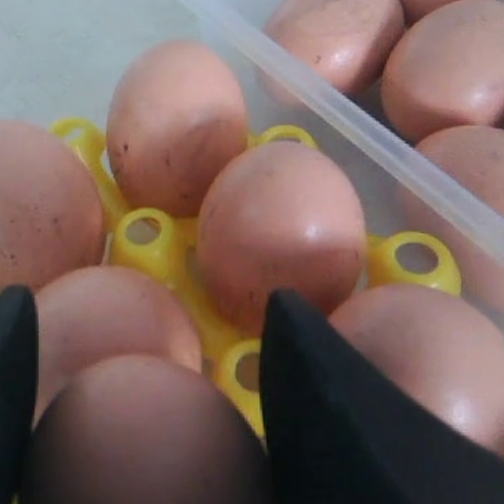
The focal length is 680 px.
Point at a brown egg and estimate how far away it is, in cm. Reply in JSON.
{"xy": [105, 456], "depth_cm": 6.9}
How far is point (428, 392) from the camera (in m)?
0.126
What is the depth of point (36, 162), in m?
0.175
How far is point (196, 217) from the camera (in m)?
0.196
